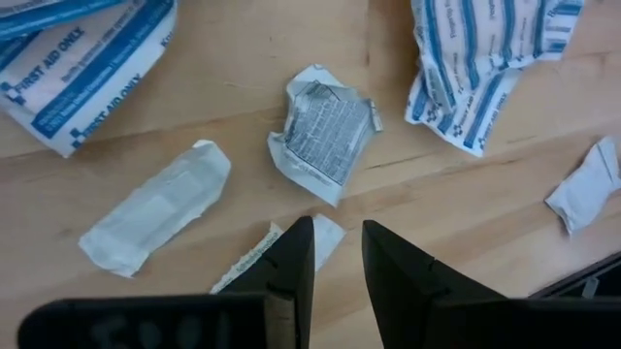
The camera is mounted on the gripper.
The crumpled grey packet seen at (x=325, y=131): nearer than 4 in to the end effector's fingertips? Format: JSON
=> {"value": true}
